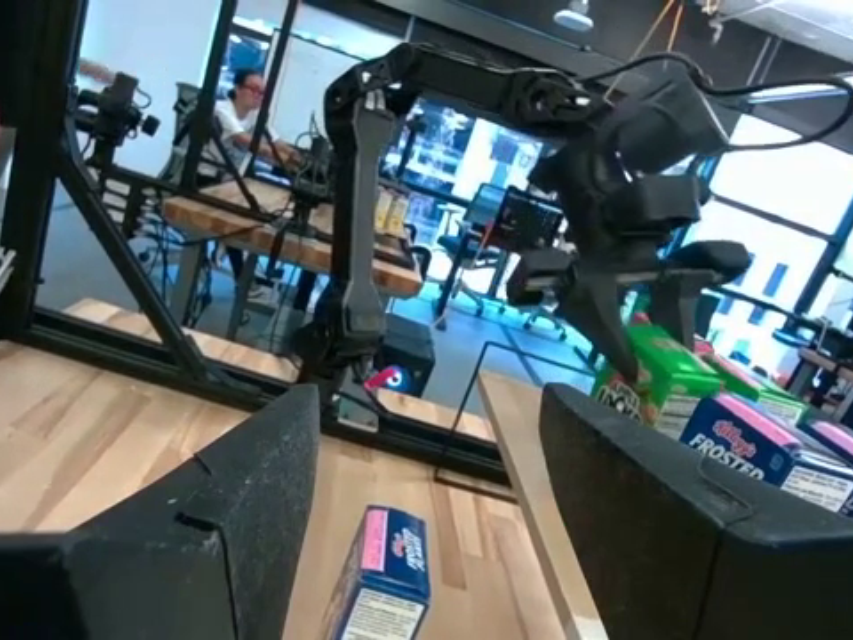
[INFO] the green box near (x=679, y=381) lateral offset from jaws: 175 mm to the right
[INFO] the blue cereal box near (x=734, y=432) side relative to gripper (left/right): right
[INFO] hand-cam up/down offset from the gripper axis to the blue cereal box near (x=734, y=432): 115 mm down
